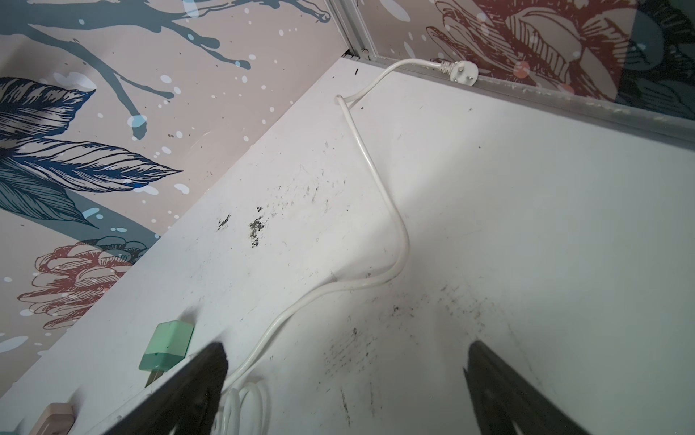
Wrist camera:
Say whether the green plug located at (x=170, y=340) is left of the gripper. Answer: Yes.
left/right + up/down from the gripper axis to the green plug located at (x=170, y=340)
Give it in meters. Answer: 0.191 m to the left and 0.149 m down.
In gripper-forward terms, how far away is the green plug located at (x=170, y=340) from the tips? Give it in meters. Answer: 0.121 m.
